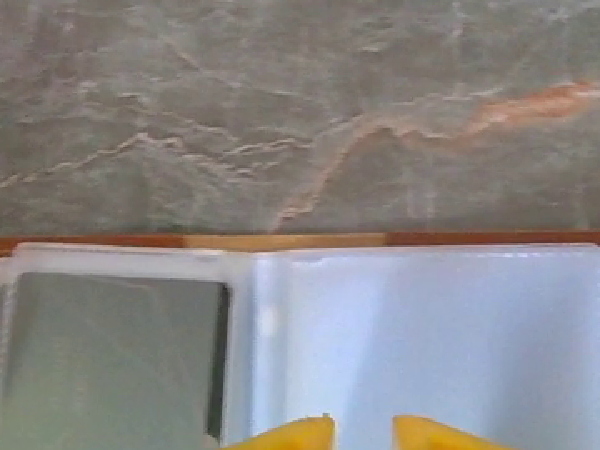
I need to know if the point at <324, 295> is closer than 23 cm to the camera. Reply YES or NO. YES
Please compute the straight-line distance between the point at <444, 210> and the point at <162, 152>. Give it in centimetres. 6.5 cm
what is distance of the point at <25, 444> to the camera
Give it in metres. 0.153 m
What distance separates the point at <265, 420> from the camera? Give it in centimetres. 12.0 cm
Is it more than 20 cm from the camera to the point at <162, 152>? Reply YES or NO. NO
